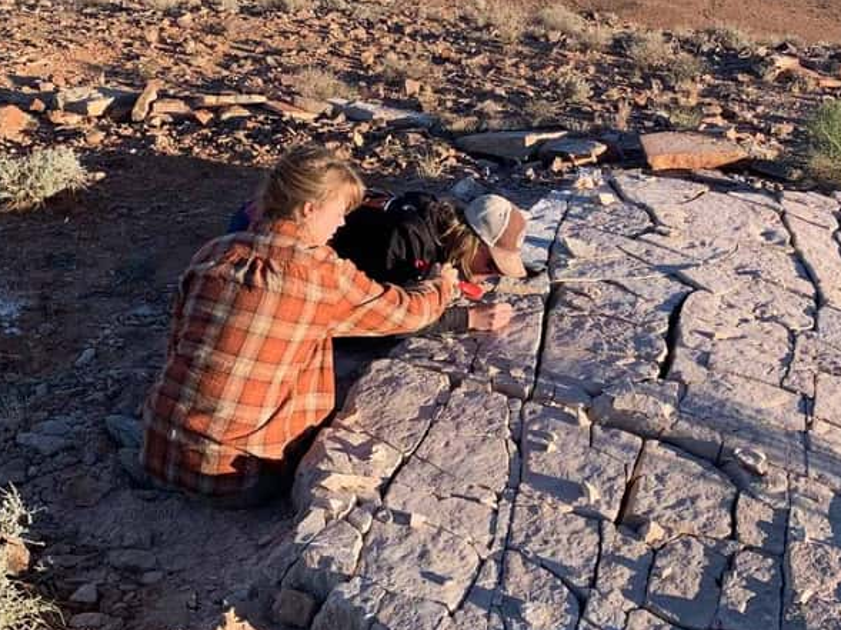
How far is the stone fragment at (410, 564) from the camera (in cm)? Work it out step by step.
Endpoints: (365, 544), (475, 577)
Actual size ~ 35.4 cm
Size in pixels = sqrt((475 - 365)**2 + (577 - 544)**2) = 115 px
Focal length ~ 1040 px
Depth = focal length * actual size / size in pixels = 1040 * 35.4 / 115 = 320.1 cm
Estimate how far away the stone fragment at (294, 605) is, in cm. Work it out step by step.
Endpoints: (271, 600), (316, 612)
Actual size ~ 13.9 cm
Size in pixels = sqrt((316 - 271)**2 + (612 - 600)**2) = 47 px
Depth = focal length * actual size / size in pixels = 1040 * 13.9 / 47 = 307.6 cm
